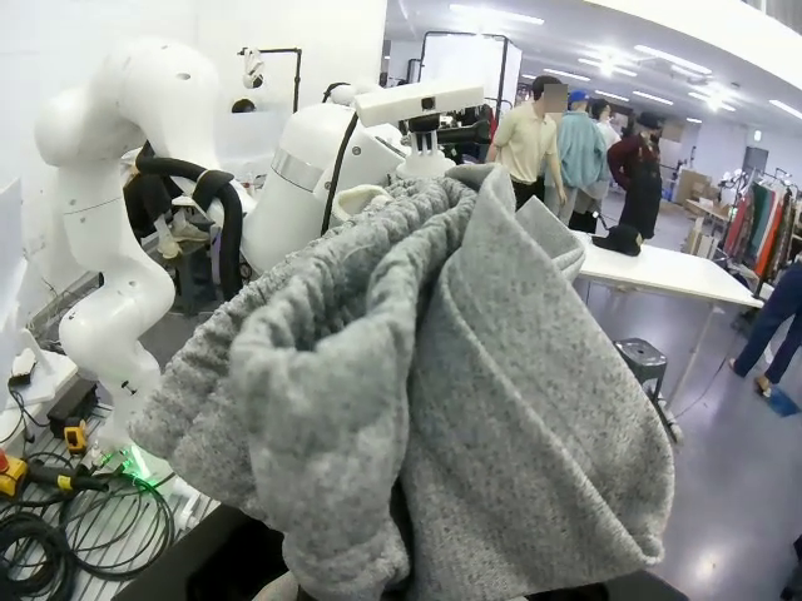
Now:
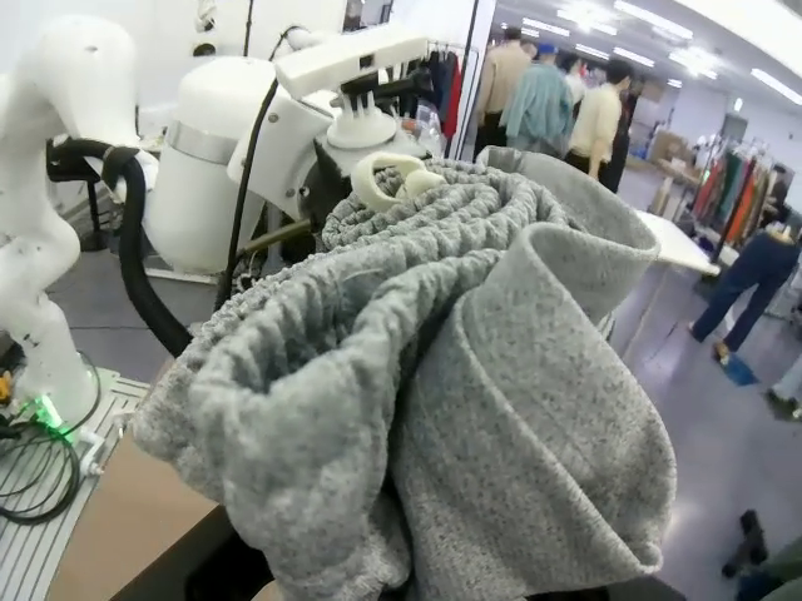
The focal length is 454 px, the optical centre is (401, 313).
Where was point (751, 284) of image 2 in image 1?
[788, 316]
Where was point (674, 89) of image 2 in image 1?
[694, 126]
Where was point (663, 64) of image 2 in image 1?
[682, 102]
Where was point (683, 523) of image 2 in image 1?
[735, 554]
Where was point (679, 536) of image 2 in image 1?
[732, 565]
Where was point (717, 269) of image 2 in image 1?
[761, 303]
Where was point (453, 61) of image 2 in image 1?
[488, 113]
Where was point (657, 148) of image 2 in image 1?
[682, 188]
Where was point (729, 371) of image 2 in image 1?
[772, 403]
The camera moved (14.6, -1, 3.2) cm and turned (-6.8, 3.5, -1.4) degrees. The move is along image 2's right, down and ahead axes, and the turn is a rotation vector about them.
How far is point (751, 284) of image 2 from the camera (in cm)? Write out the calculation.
Match in image 1: (788, 316)
Lens distortion: too large to triangulate
Estimated depth ≈ 236.8 cm
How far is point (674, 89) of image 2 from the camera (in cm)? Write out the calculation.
Match in image 1: (694, 126)
Lens distortion: too large to triangulate
Estimated depth ≈ 511.2 cm
